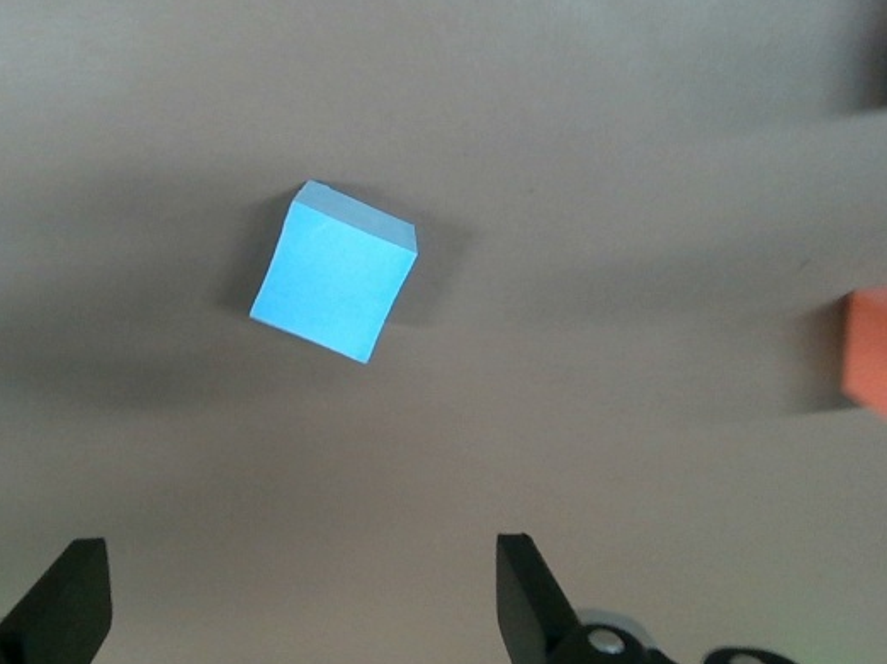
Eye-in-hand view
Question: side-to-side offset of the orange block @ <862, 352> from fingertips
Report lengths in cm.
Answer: 28.0 centimetres right

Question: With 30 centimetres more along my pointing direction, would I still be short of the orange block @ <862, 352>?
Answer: no

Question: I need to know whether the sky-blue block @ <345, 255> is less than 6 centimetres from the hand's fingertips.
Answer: no

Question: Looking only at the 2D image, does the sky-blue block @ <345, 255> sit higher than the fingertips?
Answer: yes

